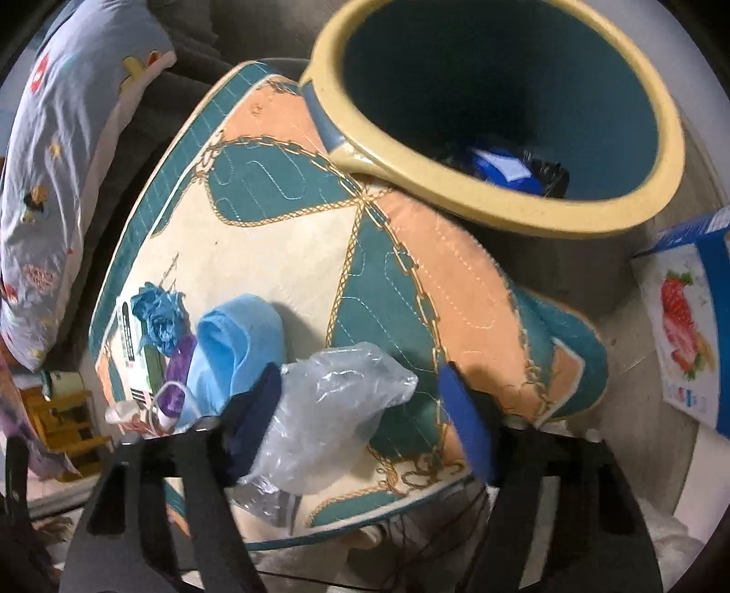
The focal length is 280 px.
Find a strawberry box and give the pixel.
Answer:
(685, 329)

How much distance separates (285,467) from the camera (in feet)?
0.440

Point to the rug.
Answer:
(283, 247)

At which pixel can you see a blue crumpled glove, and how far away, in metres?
(160, 315), 0.192 metres

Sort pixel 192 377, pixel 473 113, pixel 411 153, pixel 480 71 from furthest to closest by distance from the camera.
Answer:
pixel 473 113 > pixel 480 71 > pixel 192 377 > pixel 411 153

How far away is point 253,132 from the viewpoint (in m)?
0.181

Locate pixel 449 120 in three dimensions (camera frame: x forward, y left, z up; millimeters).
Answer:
(301, -115, 235)

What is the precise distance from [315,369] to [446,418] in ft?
0.250

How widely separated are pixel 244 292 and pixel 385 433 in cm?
13.1

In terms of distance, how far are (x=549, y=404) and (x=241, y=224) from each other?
23.1 cm

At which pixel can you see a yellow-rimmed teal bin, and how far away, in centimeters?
(525, 215), 9.9 centimeters

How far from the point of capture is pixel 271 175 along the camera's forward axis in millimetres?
176

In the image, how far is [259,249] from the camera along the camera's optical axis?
0.179m

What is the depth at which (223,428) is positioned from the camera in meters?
0.070

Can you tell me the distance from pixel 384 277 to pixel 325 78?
12.6 cm

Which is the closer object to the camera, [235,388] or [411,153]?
[411,153]

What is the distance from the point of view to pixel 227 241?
190mm

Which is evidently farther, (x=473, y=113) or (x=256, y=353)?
(x=473, y=113)

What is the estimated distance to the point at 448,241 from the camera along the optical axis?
0.452 feet

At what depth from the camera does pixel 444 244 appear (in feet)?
0.454

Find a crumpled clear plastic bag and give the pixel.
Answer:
[338,392]

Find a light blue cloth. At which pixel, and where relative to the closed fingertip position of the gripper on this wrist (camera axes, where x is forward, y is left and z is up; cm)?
(237, 338), offset (-0.5, 6.0, 1.8)

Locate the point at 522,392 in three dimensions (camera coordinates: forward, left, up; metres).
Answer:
(0.125, -0.085, -0.049)
